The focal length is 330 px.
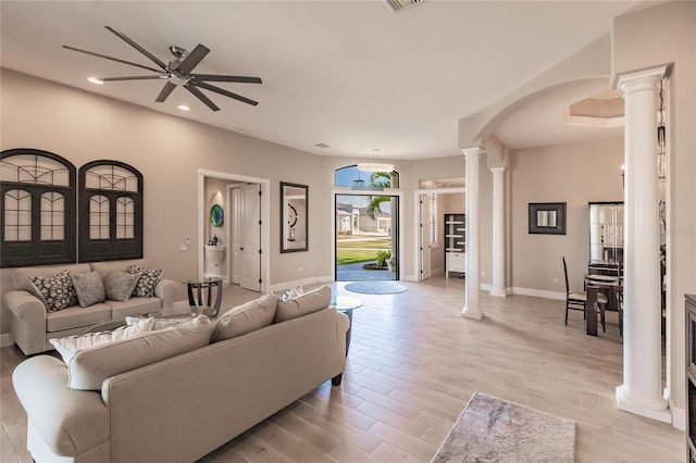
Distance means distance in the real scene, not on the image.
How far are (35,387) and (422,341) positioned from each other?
3544 millimetres

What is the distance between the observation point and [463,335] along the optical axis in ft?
14.2

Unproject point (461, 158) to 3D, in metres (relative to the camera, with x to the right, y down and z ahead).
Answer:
(2.76, -1.78, 7.95)

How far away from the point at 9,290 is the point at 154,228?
5.74ft

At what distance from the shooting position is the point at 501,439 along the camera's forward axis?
221 cm

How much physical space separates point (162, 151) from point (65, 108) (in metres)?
1.24

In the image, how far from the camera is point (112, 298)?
412cm

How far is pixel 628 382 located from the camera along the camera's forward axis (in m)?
2.64

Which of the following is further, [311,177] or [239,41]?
[311,177]

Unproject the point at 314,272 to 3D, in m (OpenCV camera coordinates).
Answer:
(-0.82, 1.01, 8.09)

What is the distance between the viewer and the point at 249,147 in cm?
646

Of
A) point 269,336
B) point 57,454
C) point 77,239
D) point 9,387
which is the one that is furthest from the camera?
point 77,239

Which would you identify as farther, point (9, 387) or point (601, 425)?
point (9, 387)

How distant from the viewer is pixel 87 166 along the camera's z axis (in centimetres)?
435

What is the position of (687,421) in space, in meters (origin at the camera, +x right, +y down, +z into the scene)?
(1.75, 0.98, 1.69)

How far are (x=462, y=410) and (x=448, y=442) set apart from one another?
456 mm

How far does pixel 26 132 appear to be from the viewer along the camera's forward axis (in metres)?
3.88

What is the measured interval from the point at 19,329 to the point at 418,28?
5.00 metres

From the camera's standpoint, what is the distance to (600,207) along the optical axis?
6047 millimetres

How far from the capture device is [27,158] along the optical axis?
3.88m

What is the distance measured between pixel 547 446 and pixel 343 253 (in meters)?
11.1

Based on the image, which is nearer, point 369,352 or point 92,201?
point 369,352

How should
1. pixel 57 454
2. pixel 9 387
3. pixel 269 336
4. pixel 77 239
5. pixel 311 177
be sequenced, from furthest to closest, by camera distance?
pixel 311 177
pixel 77 239
pixel 9 387
pixel 269 336
pixel 57 454
